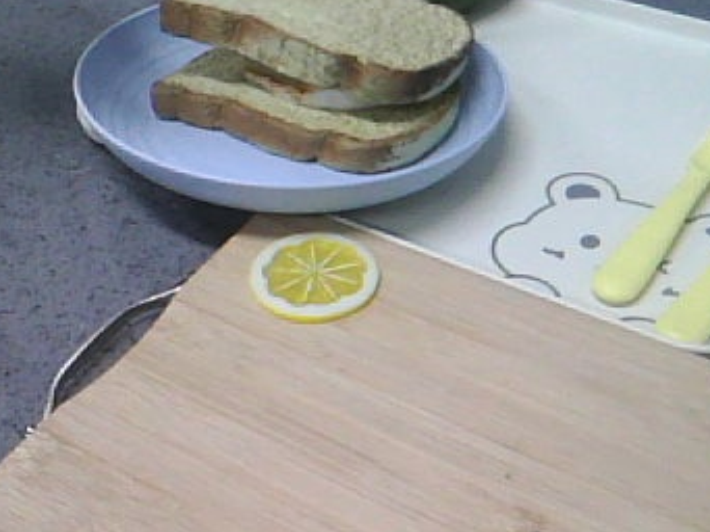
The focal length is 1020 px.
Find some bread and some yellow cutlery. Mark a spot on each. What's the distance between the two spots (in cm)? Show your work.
Bread: at (212, 94), depth ≈ 53.1 cm
Yellow cutlery: at (692, 318), depth ≈ 44.9 cm
Offset across the image ≈ 24.6 cm
Depth offset = 53.1 - 44.9 = 8.2 cm
Distance = √(offset across the image² + depth offset²) = √(24.6² + 8.2²) = 25.9 cm
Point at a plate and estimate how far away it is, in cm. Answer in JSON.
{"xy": [111, 86], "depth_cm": 55.7}
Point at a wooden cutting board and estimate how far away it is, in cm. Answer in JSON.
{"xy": [281, 512], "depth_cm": 38.0}
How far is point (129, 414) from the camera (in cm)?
41.5
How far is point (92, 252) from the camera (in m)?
0.510
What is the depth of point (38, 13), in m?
0.675
